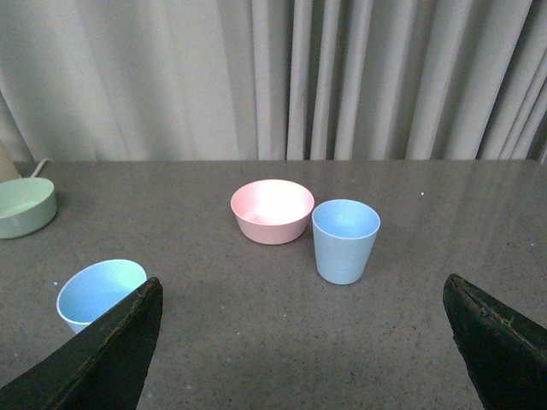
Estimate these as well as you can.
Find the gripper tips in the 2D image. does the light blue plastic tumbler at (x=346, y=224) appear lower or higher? higher
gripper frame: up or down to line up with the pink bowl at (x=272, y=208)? down
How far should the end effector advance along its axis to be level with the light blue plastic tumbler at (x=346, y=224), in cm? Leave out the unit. 28.6
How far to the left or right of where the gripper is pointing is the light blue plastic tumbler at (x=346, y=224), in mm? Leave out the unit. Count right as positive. 83
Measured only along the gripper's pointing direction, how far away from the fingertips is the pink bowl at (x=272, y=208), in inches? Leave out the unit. 15.5
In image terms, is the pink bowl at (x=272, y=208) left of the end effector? yes
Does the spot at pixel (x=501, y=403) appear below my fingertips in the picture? yes
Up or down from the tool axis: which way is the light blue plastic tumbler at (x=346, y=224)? down
